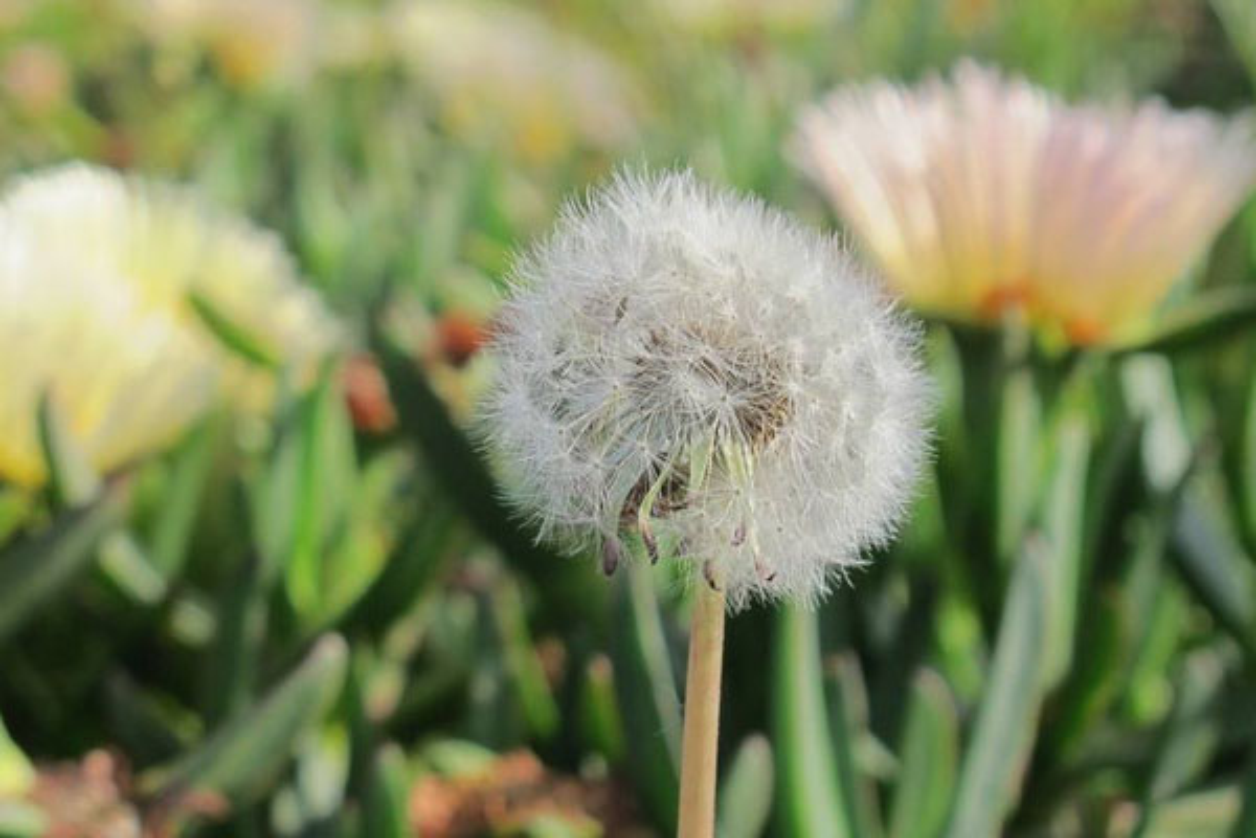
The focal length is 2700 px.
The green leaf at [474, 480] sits 16 inches from the camera.
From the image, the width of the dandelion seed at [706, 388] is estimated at 2 inches.
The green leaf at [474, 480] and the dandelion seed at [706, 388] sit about 5 inches from each other.
